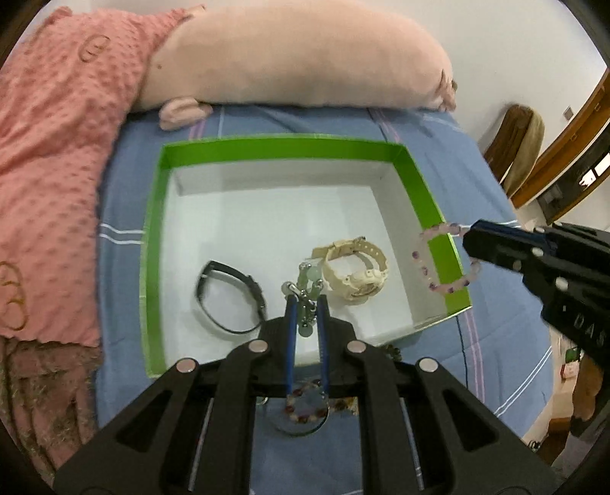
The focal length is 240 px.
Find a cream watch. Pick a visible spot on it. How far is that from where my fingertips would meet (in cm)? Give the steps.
Where the fingertips would meet: pixel (304, 304), depth ≈ 13.1 cm
Cream watch: pixel (358, 286), depth ≈ 20.3 cm
Forward = object depth - fingertip depth = 20.3 - 13.1 = 7.2 cm
Right of the fingertips ≈ 4.8 cm
Down from the fingertips ≈ 0.3 cm
Straight-line distance = √(forward² + right² + down²) = √(7.2² + 4.8² + 0.3²) = 8.7 cm
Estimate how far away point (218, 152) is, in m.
0.213
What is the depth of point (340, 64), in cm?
27.6
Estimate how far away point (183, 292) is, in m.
0.204
